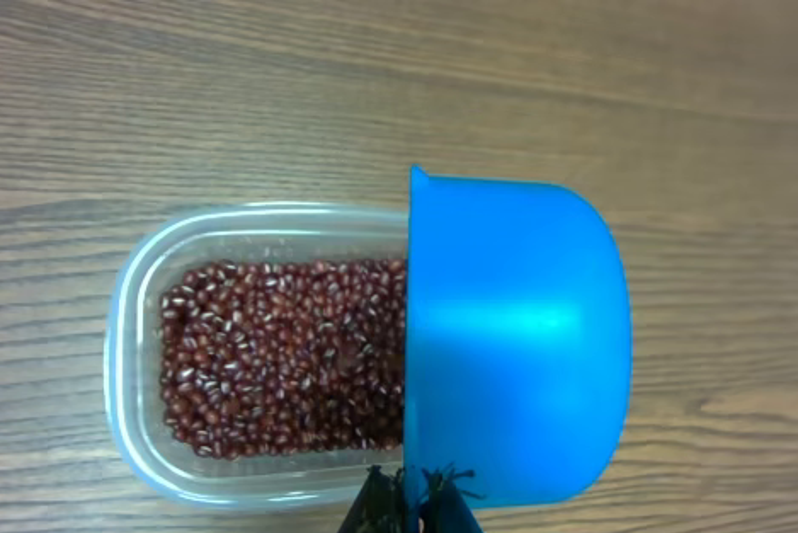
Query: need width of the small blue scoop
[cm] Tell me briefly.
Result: The small blue scoop: about 4.5 centimetres.
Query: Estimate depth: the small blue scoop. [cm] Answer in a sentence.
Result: It's 10.7 centimetres away.
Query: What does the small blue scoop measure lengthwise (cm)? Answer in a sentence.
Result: I make the small blue scoop about 7.1 centimetres.
